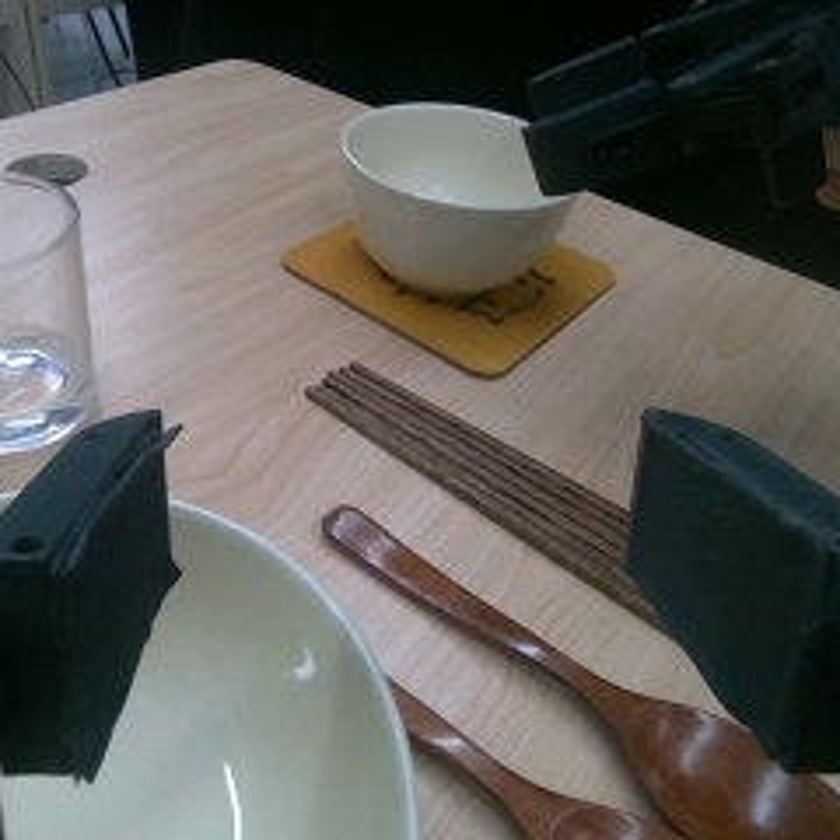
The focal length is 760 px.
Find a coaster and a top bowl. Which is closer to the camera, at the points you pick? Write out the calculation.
Coaster: pixel (484, 330), depth ~ 37.3 cm
Top bowl: pixel (460, 222), depth ~ 33.2 cm
Comparison: 33.2 < 37.3
Closer to the camera: top bowl
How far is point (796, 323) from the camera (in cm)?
40.9
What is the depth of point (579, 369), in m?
0.364
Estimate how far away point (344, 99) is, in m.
0.594
